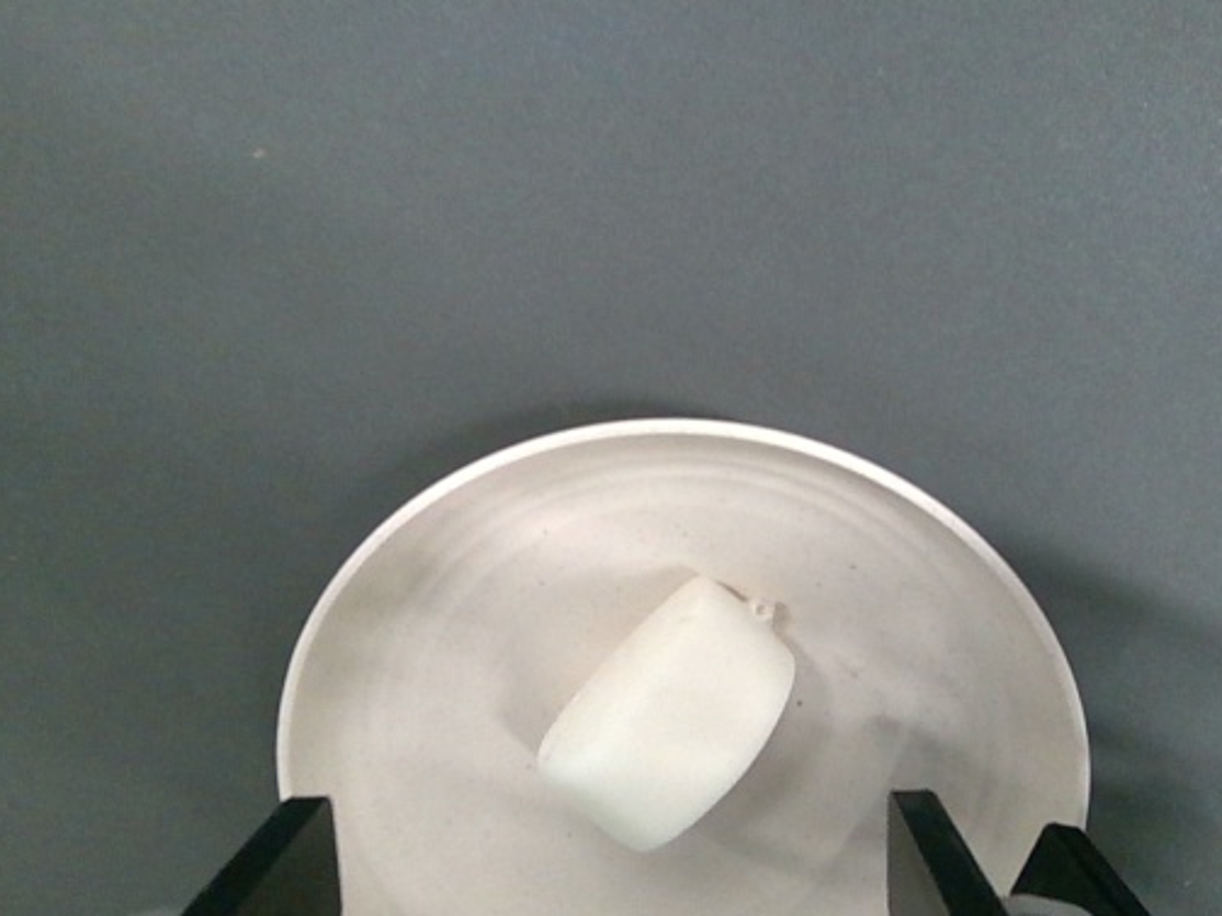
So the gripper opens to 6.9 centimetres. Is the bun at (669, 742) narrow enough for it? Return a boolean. True
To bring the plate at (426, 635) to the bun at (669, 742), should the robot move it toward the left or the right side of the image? Right.
